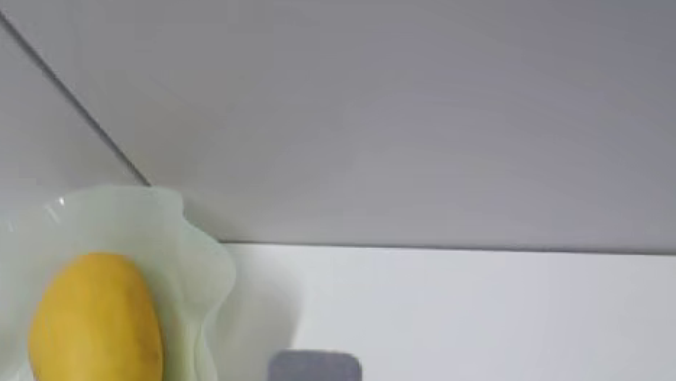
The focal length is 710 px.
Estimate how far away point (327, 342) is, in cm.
36.1
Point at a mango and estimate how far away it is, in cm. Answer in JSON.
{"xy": [96, 349], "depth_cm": 34.6}
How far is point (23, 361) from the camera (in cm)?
42.8
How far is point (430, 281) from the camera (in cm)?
35.9
